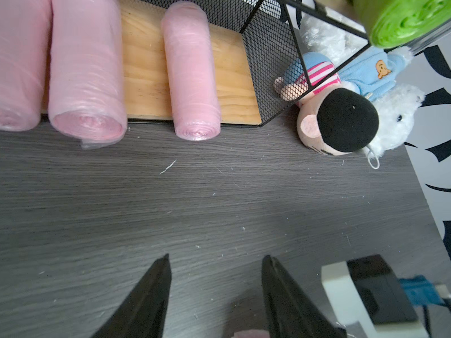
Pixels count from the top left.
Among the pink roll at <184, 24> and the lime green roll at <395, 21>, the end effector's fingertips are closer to the lime green roll.
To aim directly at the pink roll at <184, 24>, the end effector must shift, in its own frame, up.
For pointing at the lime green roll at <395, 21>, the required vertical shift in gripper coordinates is up.
